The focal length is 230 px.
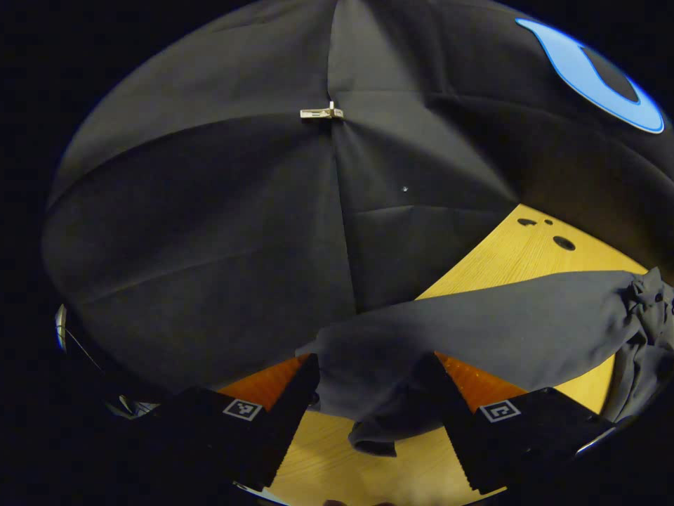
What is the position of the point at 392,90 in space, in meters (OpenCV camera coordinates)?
(0.108, -0.448, 0.397)

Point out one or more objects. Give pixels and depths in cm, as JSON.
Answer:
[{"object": "metal clip", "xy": [320, 113], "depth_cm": 41.0}]

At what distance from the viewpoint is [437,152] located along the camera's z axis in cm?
44.7

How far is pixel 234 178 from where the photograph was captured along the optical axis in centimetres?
39.9

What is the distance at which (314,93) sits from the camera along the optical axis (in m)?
0.390

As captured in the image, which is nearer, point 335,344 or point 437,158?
point 335,344

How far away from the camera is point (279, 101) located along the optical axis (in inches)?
14.27

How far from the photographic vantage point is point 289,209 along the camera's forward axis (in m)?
0.493

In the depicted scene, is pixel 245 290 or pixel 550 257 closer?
pixel 550 257

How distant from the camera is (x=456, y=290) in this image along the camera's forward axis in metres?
0.242

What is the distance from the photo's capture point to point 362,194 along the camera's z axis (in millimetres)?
532

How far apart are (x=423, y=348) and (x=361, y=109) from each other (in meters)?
0.547

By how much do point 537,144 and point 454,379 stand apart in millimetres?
516

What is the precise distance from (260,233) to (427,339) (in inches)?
16.36

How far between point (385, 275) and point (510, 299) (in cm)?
43.9

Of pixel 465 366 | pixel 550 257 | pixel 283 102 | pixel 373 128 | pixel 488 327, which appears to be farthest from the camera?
pixel 373 128

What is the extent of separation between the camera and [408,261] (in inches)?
23.73

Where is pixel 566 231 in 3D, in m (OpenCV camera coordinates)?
(0.493, -0.060, 0.294)
